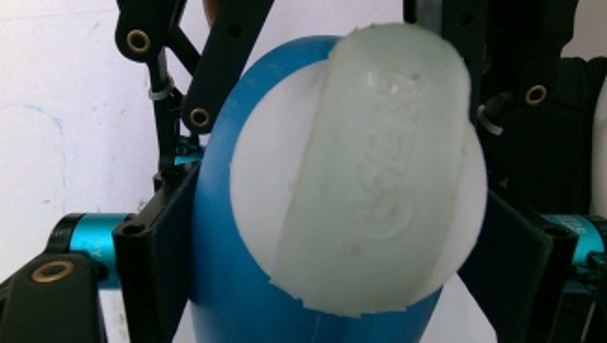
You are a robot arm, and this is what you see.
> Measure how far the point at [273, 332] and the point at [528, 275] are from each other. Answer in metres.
0.052 m
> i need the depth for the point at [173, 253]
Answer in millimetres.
82 mm
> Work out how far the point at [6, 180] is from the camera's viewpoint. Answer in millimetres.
289 mm
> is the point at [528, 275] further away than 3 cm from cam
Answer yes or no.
yes
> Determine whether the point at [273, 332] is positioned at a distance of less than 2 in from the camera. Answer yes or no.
no
